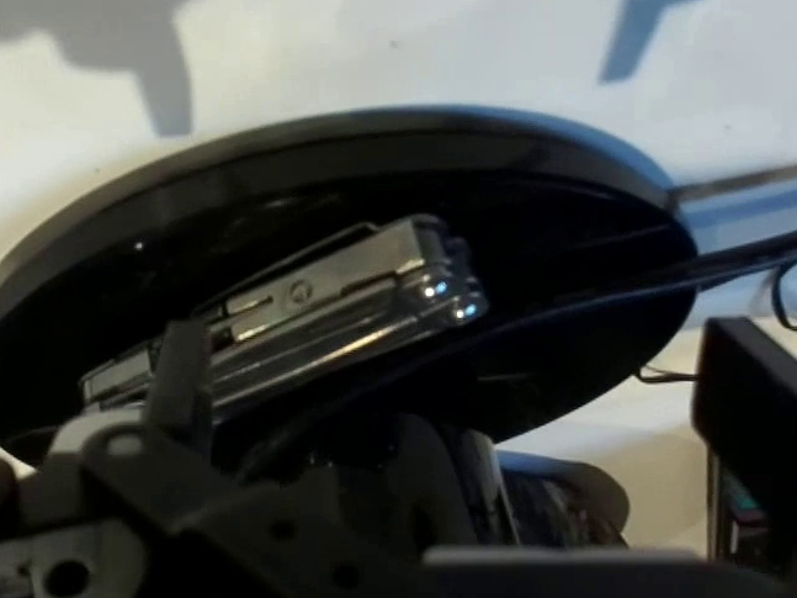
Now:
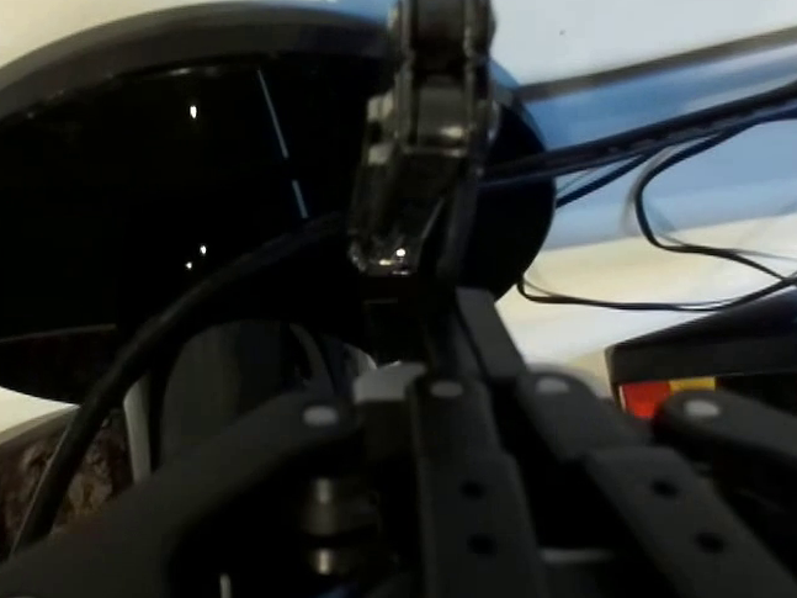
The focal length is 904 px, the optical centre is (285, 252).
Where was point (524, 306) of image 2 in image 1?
[633, 388]
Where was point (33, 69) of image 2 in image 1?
[147, 188]
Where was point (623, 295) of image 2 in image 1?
hidden
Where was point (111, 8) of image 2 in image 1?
[237, 120]
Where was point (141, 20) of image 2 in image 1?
[269, 132]
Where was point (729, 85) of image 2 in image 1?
out of view
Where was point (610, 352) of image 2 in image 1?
hidden
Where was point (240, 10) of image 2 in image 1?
[381, 119]
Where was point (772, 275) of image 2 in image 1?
out of view
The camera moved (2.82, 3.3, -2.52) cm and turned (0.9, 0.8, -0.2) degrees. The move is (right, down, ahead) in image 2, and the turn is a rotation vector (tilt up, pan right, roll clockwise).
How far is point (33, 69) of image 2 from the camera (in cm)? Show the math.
Same point in image 1: (147, 188)
Lens distortion: small
Corrected for the turn = (147, 188) rotated by (-0.9, -0.8, 0.2) degrees = (134, 202)
Parallax in y = 202 - 69 = 133 px
Pixels from centre = 202 - 252 = -50 px
Depth = (focal length · move down - pixels from centre · move ahead) / parallax = (904 · 3.3 - (-50) · (-2.52)) / 133 = (2983.2 - 126) / 133 = 2857.2 / 133 = 21.5 cm
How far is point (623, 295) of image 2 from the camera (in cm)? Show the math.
Same point in image 1: hidden, so can't triangulate
Depth ≈ 36.6 cm
